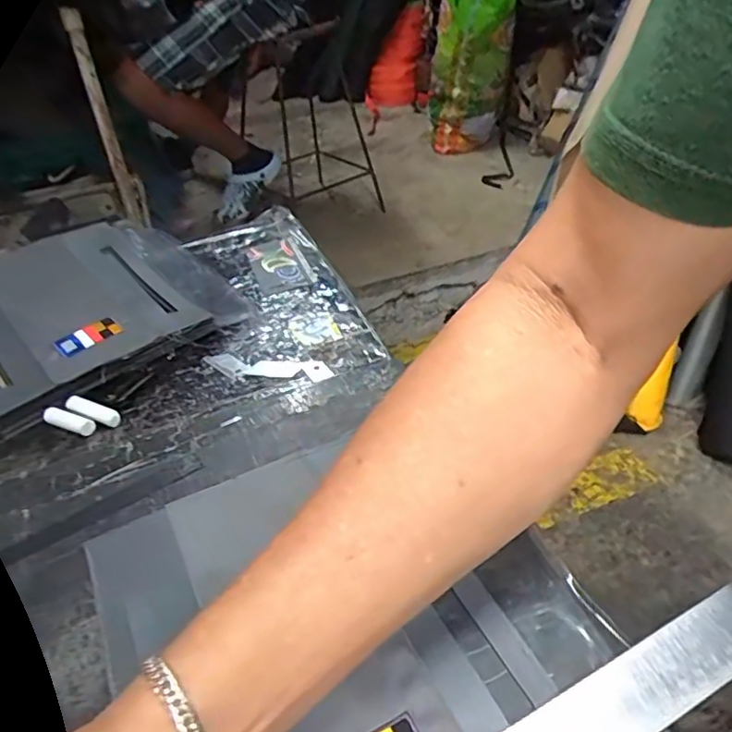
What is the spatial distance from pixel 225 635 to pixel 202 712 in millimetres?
24

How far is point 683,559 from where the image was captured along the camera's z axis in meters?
1.25

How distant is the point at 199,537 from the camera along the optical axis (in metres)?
0.33

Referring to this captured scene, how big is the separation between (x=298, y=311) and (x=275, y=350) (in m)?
0.06

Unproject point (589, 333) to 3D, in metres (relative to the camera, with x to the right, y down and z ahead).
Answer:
(0.090, -0.013, 0.238)

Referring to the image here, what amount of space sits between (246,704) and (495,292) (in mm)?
186

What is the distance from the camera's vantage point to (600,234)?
0.22 metres

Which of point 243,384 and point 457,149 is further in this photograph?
point 457,149

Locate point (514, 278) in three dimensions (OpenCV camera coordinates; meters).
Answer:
(0.064, -0.038, 0.253)

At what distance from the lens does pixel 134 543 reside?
0.33m

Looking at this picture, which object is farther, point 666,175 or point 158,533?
point 158,533

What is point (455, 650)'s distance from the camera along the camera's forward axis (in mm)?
276

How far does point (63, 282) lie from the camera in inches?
22.44

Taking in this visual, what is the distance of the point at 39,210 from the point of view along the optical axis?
172.3 centimetres

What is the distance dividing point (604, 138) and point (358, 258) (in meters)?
1.58

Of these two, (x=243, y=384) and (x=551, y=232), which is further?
(x=243, y=384)

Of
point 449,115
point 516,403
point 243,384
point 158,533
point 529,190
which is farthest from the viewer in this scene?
point 449,115

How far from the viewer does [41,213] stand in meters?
1.71

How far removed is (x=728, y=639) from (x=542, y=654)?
0.09 meters

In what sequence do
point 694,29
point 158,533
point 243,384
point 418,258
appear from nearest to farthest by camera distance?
point 694,29 < point 158,533 < point 243,384 < point 418,258

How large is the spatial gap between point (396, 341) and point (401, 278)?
0.23m

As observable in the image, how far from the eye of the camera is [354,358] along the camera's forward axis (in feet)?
1.54

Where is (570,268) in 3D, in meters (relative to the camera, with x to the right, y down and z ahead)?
(0.081, -0.039, 0.234)
